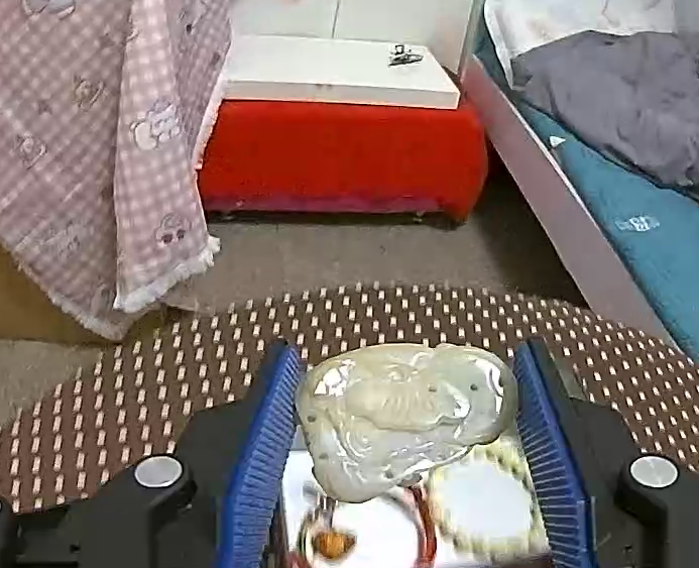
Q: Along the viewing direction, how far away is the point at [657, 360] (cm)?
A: 38.4 cm
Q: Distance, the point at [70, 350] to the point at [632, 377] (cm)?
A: 110.1 cm
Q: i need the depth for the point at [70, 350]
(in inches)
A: 46.3 in
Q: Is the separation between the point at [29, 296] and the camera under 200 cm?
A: yes
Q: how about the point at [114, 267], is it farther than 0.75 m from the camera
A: yes
